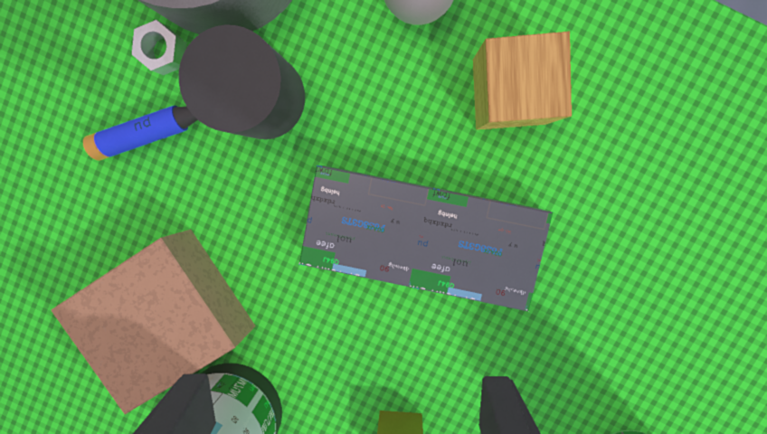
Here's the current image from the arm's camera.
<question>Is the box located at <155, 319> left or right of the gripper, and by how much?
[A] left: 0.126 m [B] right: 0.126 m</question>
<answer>[A]</answer>
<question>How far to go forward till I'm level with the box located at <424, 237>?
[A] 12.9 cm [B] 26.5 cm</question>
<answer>[A]</answer>
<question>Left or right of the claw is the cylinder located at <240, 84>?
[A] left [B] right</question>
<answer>[A]</answer>
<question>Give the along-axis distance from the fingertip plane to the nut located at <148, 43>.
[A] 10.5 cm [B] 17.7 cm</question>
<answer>[B]</answer>
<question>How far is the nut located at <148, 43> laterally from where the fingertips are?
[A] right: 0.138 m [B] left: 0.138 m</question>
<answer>[B]</answer>
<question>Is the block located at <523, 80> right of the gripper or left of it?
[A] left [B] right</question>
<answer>[B]</answer>
